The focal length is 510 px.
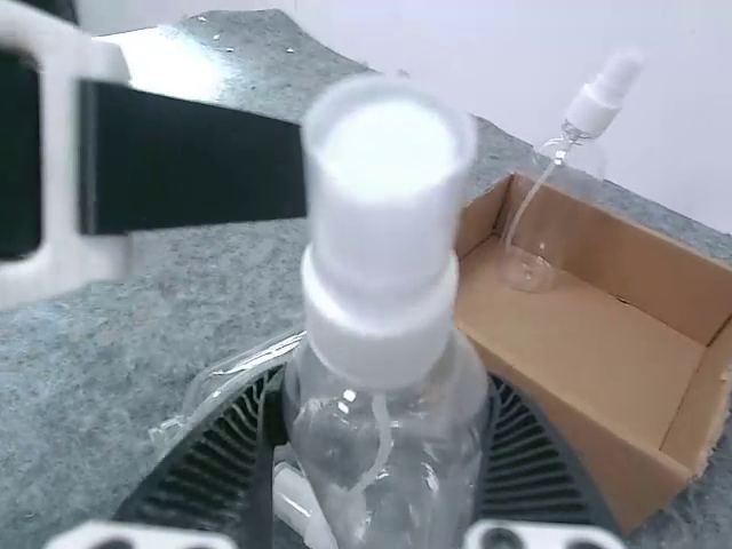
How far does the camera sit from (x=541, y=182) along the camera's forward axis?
0.290m

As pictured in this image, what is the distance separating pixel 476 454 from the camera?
105 millimetres

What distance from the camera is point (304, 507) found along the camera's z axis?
207 mm

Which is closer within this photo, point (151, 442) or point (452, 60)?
point (151, 442)

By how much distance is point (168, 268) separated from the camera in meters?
0.309

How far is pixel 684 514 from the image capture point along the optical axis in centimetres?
23.1

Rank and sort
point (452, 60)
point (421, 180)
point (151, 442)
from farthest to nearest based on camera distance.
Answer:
point (452, 60)
point (151, 442)
point (421, 180)

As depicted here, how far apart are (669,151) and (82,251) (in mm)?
440

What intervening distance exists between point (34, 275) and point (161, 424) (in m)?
0.163

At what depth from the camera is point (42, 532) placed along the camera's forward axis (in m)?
0.195

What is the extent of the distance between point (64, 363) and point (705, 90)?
1.481 ft

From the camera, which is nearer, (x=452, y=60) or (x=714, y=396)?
(x=714, y=396)

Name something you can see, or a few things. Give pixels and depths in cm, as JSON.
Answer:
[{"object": "held bottle", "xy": [384, 402], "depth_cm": 9.6}]

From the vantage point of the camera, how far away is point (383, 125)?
0.066 meters

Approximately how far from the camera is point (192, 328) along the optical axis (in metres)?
0.276

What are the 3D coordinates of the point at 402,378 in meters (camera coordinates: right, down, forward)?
(0.004, 0.018, 0.091)

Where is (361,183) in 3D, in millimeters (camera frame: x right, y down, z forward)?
(-2, -11, 61)

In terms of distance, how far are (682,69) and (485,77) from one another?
0.171 metres
